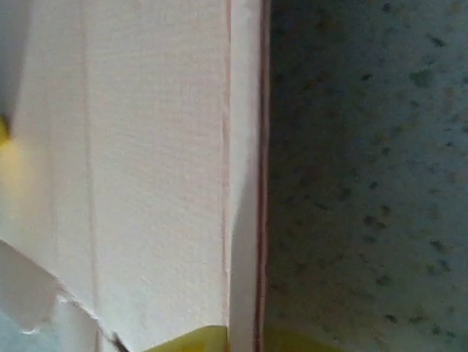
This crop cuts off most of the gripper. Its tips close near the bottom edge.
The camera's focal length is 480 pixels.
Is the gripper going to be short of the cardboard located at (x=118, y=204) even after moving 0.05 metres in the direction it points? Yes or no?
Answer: yes
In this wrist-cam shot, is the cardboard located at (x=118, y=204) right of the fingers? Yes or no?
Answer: no
